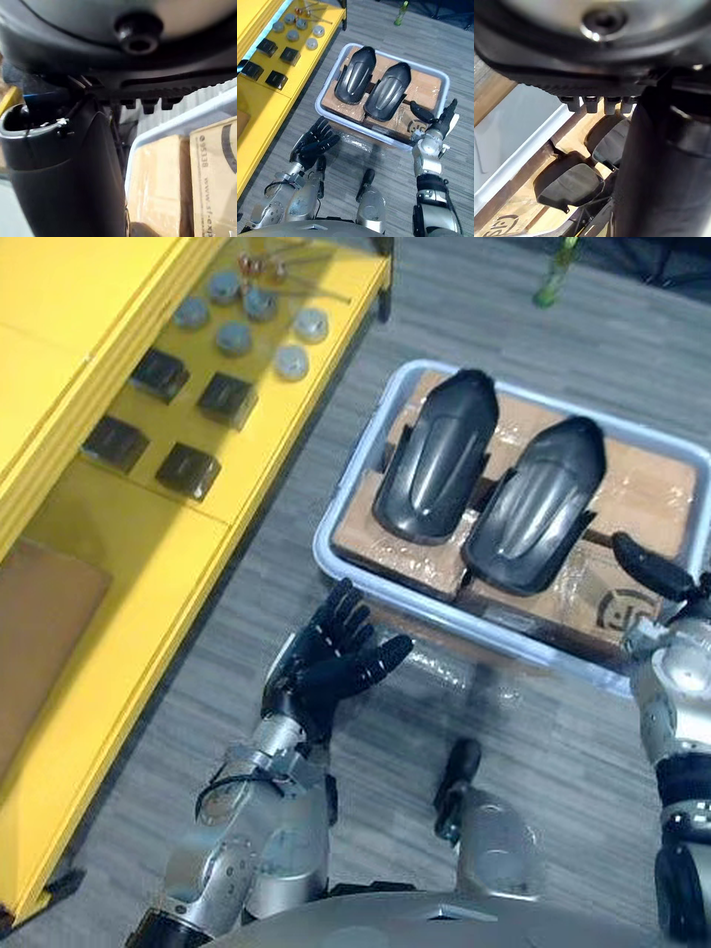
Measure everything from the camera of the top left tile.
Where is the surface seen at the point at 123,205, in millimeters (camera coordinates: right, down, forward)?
(3, 50, 85)

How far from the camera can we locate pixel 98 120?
0.067 m

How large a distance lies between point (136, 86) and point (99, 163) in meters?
0.039

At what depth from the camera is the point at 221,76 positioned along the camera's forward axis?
6.4cm

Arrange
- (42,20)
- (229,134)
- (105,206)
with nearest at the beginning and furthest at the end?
1. (42,20)
2. (105,206)
3. (229,134)

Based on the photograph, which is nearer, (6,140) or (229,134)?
(6,140)

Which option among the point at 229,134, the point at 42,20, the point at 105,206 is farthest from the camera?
the point at 229,134

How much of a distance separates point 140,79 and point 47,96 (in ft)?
0.131

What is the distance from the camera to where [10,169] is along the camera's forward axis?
5.3cm

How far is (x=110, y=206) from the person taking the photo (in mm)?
71

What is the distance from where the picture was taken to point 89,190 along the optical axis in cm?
6.1

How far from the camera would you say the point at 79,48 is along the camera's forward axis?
0.053 m

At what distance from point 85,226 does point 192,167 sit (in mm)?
184

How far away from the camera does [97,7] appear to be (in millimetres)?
44

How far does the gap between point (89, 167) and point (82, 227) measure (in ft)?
0.083

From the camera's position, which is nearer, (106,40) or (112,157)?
(106,40)

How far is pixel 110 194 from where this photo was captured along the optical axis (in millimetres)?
71

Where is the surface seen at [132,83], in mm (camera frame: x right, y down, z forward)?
(6, -16, 67)

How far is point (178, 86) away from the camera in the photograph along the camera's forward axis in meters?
0.070

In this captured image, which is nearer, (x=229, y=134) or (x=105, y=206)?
(x=105, y=206)

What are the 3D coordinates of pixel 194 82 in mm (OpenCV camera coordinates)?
(35, -16, 68)

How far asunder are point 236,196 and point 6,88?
1383mm
